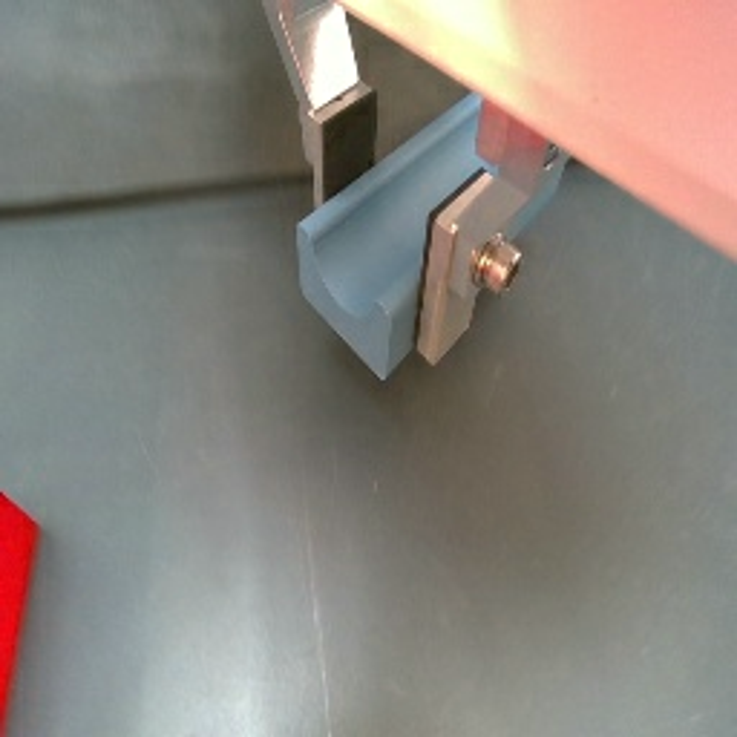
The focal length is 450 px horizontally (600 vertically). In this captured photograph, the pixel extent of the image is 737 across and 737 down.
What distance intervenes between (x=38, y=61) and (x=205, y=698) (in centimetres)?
19.9

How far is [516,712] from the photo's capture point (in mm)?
121

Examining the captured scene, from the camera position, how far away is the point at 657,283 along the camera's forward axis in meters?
0.195

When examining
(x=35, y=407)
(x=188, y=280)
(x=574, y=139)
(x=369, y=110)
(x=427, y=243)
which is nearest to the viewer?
(x=574, y=139)

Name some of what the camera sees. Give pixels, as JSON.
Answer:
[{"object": "red board", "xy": [15, 614]}]

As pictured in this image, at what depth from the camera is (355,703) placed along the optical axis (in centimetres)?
12.0

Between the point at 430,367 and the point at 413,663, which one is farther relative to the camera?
the point at 430,367

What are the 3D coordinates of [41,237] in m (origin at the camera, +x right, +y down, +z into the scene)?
(-0.140, -0.044, 0.196)

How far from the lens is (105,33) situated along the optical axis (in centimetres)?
18.8

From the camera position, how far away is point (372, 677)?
0.123m

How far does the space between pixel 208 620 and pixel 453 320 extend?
94mm

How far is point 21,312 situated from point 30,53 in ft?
0.270

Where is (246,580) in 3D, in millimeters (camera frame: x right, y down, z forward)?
(-34, 47, 134)

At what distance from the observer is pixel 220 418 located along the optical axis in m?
0.158

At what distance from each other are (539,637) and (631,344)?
100 mm

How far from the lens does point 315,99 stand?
4.93 inches

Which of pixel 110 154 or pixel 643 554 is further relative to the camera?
pixel 110 154

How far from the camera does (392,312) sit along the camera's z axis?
0.117 meters
